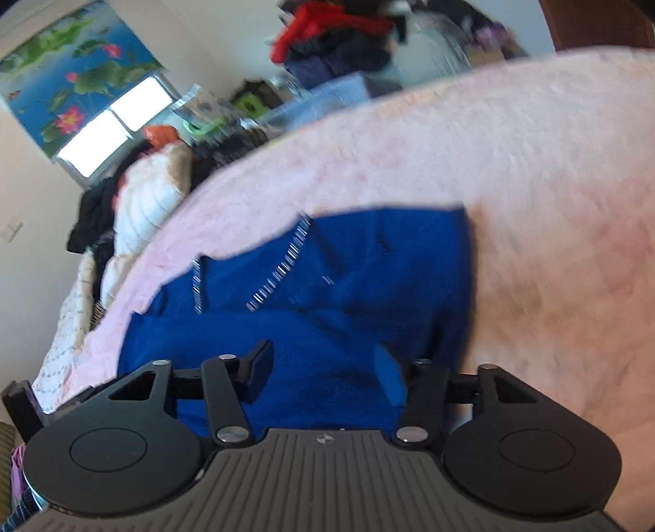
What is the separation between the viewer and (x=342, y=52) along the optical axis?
117.8 cm

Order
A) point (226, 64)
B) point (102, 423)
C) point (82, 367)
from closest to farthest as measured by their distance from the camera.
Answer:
point (102, 423) → point (82, 367) → point (226, 64)

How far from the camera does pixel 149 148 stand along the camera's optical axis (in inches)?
32.86

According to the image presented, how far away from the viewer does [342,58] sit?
119.9 cm

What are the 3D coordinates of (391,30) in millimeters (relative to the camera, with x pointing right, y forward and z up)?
(367, 1213, 1298)

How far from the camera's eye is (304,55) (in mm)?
1264

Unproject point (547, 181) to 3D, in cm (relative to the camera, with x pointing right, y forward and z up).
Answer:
(16.9, 17.6, 7.0)

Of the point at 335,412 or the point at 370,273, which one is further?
the point at 370,273

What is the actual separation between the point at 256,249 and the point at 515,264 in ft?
0.854

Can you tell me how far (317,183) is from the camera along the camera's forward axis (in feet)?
1.192

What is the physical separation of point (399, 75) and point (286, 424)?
165.9cm

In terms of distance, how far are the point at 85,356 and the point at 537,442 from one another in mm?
792

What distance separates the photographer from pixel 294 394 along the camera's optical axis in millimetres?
178

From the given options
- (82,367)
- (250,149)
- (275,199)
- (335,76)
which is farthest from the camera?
(335,76)

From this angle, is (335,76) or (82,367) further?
(335,76)

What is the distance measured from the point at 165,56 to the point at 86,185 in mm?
1308

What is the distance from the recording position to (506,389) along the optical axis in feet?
0.244

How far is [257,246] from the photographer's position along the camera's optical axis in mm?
337

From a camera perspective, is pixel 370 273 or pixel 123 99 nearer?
pixel 370 273

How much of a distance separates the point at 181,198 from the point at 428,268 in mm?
661

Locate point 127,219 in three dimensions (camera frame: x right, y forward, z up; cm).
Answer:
(-53.5, 70.3, 15.1)

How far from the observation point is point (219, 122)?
183.7cm

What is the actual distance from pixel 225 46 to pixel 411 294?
289.7 centimetres
